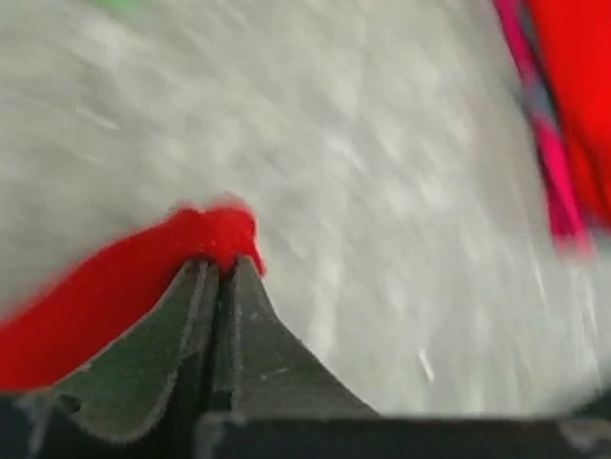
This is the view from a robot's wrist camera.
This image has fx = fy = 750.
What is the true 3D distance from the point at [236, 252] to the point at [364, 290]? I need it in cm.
29.3
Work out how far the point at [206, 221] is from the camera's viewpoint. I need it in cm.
13.9
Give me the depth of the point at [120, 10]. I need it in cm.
33.9
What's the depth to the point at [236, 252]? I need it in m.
0.140
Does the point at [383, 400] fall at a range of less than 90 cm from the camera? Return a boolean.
True
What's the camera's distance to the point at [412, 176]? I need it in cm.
45.0
